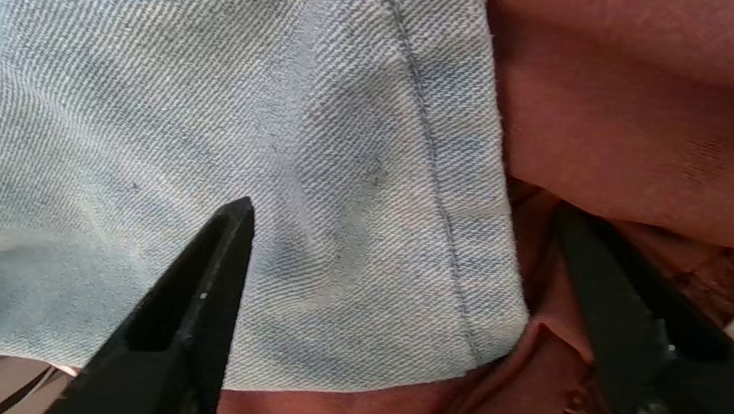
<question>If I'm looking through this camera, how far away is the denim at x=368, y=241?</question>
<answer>roughly 0.120 m</answer>
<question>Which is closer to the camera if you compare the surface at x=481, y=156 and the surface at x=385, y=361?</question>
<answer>the surface at x=481, y=156</answer>
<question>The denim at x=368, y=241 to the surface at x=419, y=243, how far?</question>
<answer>roughly 0.015 m</answer>
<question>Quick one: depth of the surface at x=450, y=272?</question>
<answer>roughly 0.111 m</answer>
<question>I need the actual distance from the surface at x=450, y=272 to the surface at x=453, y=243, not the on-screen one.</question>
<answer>roughly 0.008 m</answer>
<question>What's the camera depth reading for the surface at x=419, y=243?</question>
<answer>roughly 0.112 m</answer>
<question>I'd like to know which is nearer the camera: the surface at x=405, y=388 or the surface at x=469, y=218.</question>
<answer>the surface at x=469, y=218</answer>
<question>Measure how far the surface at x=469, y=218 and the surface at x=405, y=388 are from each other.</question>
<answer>roughly 0.055 m</answer>
